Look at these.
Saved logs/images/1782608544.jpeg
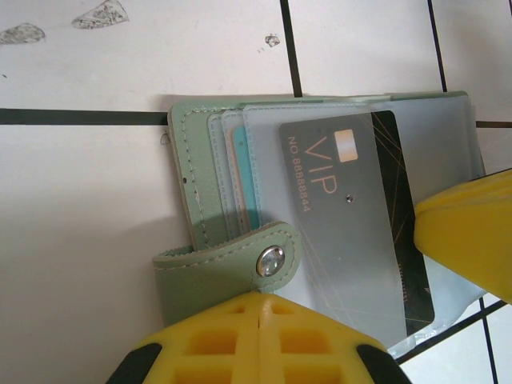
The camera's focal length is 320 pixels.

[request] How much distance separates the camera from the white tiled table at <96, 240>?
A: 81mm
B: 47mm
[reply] A
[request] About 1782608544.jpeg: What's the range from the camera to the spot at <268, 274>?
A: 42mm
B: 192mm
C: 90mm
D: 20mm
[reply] C
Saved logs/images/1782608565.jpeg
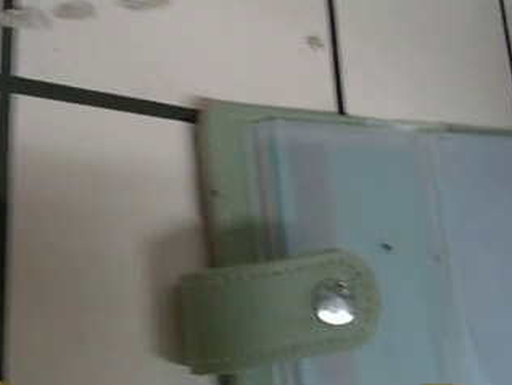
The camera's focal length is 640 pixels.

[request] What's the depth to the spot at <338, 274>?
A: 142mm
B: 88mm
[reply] A
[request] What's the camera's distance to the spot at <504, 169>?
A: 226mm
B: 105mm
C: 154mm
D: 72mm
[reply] A
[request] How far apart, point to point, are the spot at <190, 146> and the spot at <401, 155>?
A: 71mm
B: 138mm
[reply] A
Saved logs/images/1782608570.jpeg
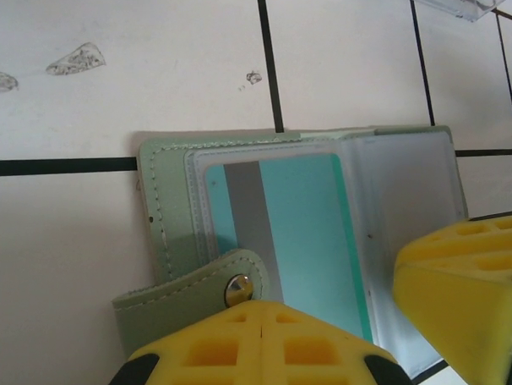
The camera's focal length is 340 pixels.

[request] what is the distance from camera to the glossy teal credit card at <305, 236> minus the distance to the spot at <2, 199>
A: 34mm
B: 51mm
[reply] A
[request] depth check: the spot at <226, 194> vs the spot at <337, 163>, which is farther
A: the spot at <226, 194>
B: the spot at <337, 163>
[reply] B
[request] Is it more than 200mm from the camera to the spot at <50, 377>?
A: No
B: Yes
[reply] A
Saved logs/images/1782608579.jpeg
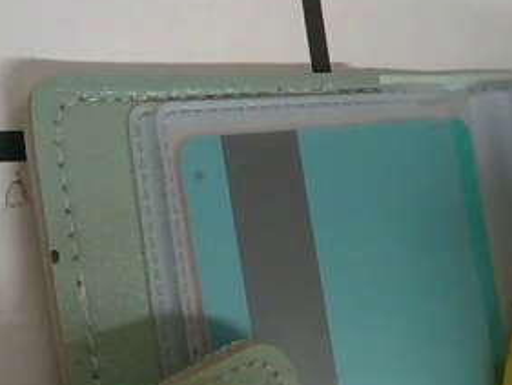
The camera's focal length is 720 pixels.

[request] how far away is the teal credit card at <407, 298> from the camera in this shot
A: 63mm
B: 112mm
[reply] B
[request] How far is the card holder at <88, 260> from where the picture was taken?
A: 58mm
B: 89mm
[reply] B
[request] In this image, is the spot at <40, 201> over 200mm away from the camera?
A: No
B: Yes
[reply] A
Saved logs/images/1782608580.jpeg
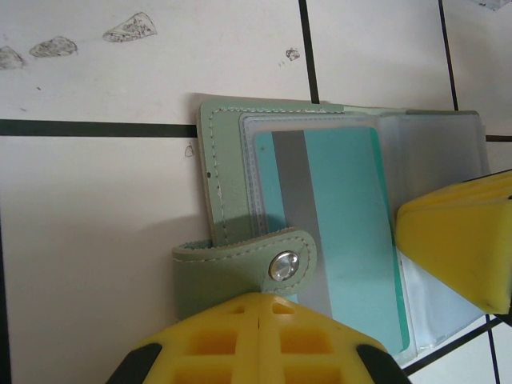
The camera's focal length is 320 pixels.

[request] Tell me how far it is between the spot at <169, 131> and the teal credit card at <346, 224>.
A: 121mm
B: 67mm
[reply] B
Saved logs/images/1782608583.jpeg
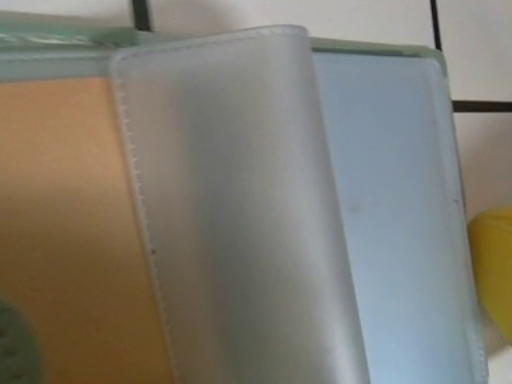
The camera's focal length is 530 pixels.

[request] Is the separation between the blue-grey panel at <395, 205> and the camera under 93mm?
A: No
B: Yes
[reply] A
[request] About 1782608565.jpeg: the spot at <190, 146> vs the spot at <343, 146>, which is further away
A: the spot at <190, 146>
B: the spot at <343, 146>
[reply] B
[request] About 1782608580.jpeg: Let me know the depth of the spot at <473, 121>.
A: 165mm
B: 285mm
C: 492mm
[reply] A
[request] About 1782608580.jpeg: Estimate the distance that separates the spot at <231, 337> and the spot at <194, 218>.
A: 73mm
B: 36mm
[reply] B
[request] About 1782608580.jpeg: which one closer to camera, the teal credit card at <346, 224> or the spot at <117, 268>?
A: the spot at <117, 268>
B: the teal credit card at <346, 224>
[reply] A
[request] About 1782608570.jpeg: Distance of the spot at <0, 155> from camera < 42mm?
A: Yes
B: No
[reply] B
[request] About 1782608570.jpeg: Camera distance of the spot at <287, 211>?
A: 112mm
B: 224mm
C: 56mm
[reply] A
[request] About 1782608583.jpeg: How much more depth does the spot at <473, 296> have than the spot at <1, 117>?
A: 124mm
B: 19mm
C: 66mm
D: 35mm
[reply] C
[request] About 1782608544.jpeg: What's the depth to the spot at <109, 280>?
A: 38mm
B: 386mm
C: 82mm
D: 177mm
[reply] C
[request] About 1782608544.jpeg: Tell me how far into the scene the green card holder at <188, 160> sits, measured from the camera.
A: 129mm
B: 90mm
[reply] B
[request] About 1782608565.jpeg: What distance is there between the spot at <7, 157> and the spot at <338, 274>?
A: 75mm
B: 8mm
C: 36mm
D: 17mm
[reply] A
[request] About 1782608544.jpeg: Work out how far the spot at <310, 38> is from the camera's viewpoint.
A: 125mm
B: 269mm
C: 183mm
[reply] A
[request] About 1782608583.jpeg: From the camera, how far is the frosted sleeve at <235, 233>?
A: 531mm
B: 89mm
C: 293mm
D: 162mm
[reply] B
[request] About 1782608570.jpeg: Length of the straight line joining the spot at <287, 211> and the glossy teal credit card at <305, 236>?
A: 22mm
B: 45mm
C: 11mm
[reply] C
